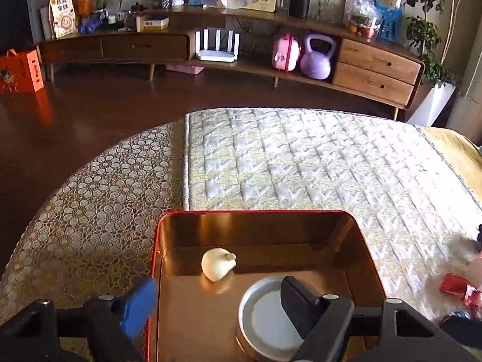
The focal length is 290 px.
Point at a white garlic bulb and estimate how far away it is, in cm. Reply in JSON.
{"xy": [217, 264], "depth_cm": 25.4}
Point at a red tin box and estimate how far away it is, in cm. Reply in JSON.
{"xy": [362, 240], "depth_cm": 23.7}
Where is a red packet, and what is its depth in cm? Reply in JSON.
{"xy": [454, 285], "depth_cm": 25.8}
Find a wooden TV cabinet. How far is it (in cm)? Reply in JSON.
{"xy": [222, 46], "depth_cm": 159.3}
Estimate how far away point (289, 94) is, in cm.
164.8
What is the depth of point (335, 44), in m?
1.317
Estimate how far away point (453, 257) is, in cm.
30.2
